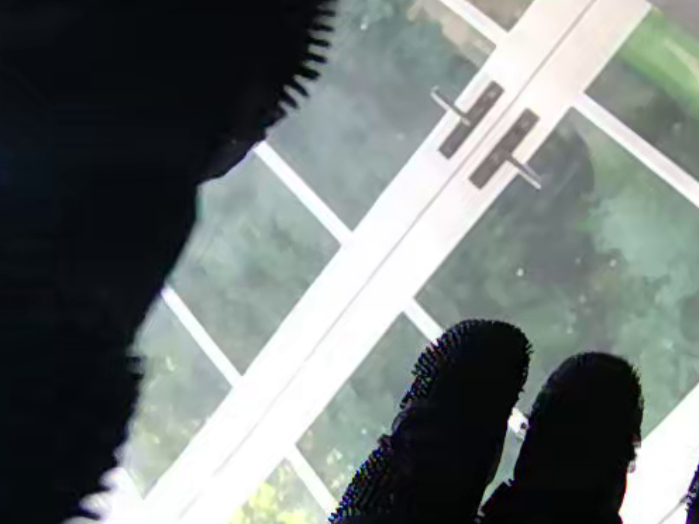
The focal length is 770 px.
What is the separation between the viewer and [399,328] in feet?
2.10

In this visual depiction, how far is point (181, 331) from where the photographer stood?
774 mm

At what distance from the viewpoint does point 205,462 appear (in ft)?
2.39

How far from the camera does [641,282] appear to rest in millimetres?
526

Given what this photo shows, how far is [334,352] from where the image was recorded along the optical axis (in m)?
0.67

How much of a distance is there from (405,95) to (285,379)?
0.893 ft

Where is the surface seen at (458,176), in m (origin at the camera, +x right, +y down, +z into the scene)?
(0.092, -0.069, 0.630)

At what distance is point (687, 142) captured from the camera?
52.4 cm

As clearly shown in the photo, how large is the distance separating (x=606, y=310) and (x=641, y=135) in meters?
0.13

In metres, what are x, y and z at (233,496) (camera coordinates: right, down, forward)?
(-0.102, 0.212, 0.706)

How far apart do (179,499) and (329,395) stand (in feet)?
0.62

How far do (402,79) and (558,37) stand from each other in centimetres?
14.4

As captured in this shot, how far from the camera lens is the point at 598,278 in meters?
0.55

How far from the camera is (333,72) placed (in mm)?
719

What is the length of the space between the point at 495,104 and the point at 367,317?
0.21 metres

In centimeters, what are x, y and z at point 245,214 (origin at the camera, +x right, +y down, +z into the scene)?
(-9.5, -4.4, 75.3)

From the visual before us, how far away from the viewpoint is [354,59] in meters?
0.71
